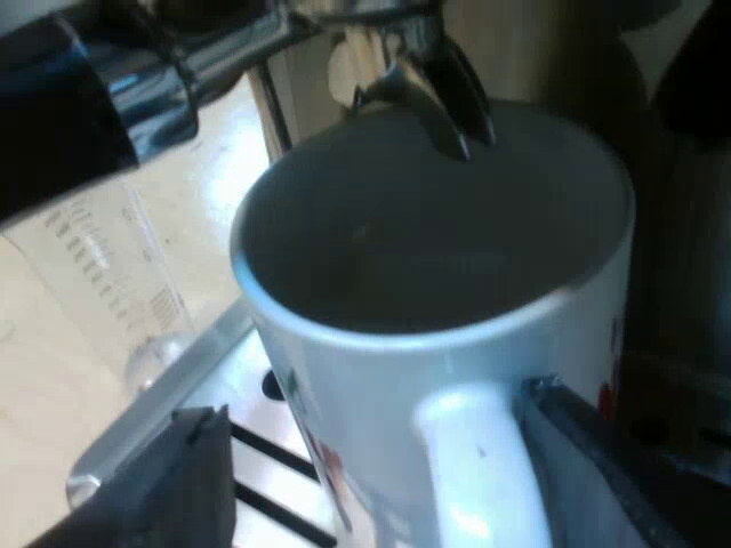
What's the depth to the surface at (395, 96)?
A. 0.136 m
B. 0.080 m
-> A. 0.136 m
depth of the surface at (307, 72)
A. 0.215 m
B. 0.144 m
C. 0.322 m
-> A. 0.215 m
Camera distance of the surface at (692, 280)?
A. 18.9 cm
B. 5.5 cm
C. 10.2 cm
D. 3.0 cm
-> A. 18.9 cm
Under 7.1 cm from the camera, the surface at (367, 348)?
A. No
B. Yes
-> A. No
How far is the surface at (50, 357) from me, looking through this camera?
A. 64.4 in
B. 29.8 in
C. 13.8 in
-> C. 13.8 in
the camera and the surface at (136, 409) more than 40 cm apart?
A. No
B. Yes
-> A. No
